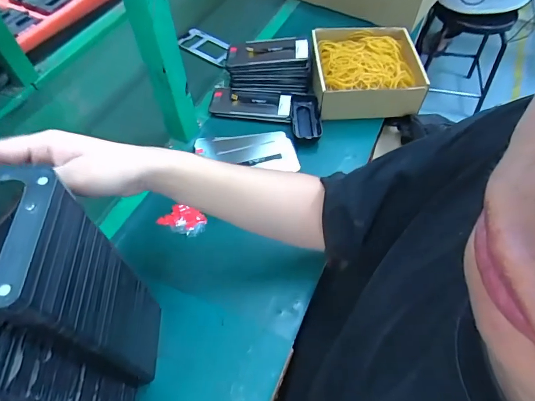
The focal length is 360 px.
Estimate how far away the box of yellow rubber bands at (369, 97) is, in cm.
70.5
